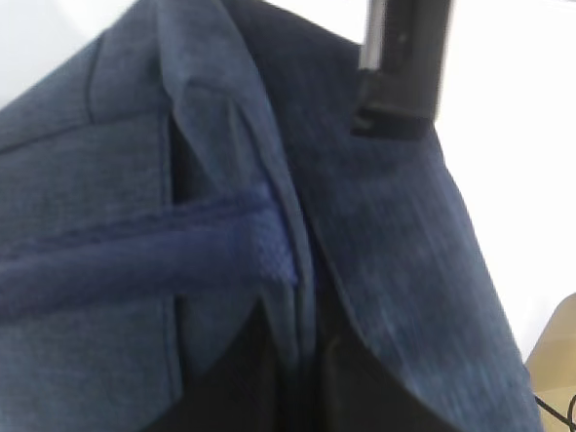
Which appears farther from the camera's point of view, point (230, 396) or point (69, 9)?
point (69, 9)

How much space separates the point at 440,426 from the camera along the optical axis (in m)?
0.067

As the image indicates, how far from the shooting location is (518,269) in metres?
0.355

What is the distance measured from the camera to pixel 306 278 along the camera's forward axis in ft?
0.351

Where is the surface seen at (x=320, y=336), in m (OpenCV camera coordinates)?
(0.006, 0.024, 0.095)

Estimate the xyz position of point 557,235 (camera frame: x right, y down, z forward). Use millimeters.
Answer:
(206, 15, 370)

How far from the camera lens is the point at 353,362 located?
0.280 feet

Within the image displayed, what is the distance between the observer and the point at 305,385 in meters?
0.097

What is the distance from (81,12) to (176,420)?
19.0 cm

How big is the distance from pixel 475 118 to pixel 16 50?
0.272 meters

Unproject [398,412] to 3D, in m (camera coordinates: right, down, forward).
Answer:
(0.016, 0.028, 0.070)

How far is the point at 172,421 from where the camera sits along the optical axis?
6.8 centimetres

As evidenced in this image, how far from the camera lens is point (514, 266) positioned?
353mm

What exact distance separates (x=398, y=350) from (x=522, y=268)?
28.0 cm

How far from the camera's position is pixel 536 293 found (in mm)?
366

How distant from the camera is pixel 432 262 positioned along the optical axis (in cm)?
12.5

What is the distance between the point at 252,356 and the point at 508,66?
328 millimetres

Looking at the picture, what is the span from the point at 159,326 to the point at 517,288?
30.8cm

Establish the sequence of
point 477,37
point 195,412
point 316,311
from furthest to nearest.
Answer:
1. point 477,37
2. point 316,311
3. point 195,412

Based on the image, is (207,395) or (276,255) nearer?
(207,395)

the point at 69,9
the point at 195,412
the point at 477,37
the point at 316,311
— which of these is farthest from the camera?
the point at 477,37

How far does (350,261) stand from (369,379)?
4.1cm

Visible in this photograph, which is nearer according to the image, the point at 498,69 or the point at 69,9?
the point at 69,9
